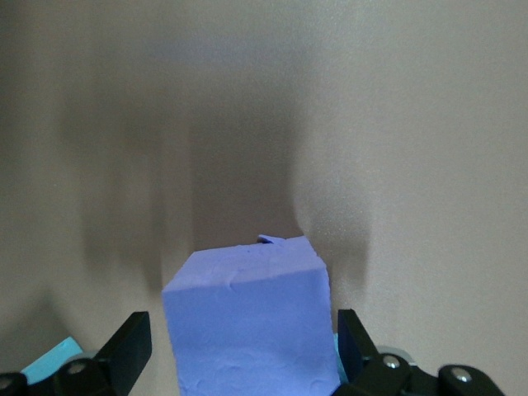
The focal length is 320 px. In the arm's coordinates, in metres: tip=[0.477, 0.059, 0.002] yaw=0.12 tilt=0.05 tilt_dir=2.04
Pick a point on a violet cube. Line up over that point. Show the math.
Violet cube: at (252, 317)
Going straight down, the gripper lands at: (244, 315)
Error right in the picture ≈ 0.006 m
Error up in the picture ≈ 0.019 m
Picture right, in the arm's axes = (cos(yaw), sin(yaw)) = (cos(0.12), sin(0.12)) = (0.993, 0.120)
Picture up, in the arm's axes = (-sin(yaw), cos(yaw)) = (-0.120, 0.993)
Move = error right × picture right + error up × picture up = 0.006 × (0.993, 0.120) + 0.019 × (-0.120, 0.993) = (0.004, 0.020) m
New position = tip + move = (0.477, 0.059) + (0.004, 0.020) = (0.481, 0.079) m
Length of the move = √(0.004² + 0.020²) = 0.02040 m
Lined up before the move (within 0.02 m)? 0.02040 ≥ 0.02, so no
